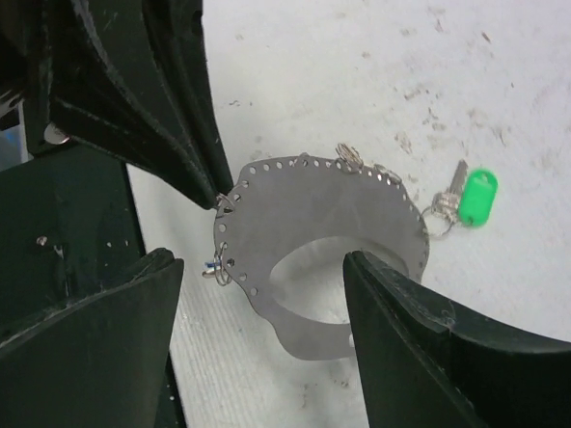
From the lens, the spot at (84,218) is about 34.3 centimetres away.
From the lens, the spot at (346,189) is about 25.4 centimetres away.
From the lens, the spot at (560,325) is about 27.9 centimetres away.
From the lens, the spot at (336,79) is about 38.2 centimetres away.
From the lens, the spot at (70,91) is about 15.4 centimetres away.
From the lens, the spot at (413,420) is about 8.1 centimetres away.
